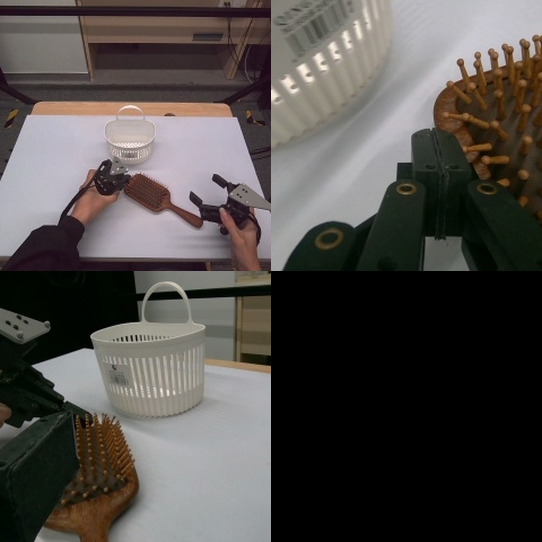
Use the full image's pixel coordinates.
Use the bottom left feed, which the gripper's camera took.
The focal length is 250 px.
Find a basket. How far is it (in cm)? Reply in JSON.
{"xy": [152, 375], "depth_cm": 29.6}
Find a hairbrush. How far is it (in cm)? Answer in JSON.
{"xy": [101, 466], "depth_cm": 20.6}
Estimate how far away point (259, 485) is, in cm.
20.7
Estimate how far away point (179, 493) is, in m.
0.21
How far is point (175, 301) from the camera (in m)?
1.62
